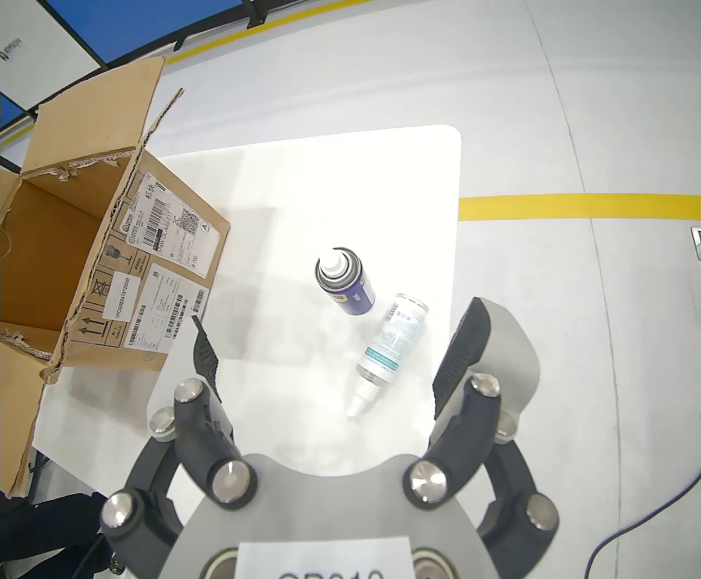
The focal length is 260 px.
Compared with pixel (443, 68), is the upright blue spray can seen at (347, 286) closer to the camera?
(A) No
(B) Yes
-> (B) Yes
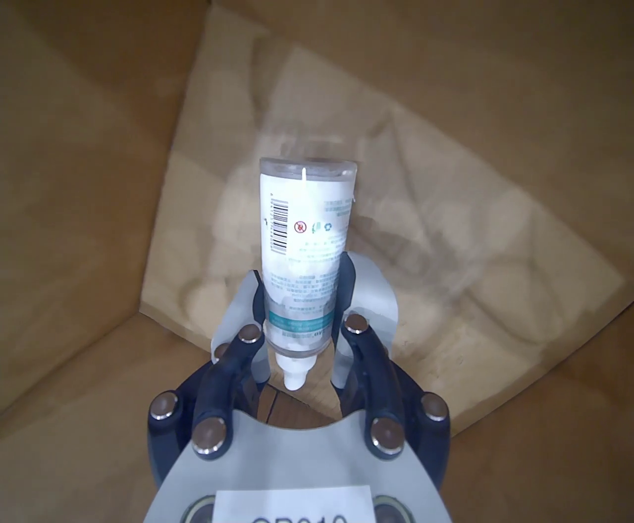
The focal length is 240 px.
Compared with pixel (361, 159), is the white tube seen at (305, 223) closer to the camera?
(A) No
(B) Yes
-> (B) Yes
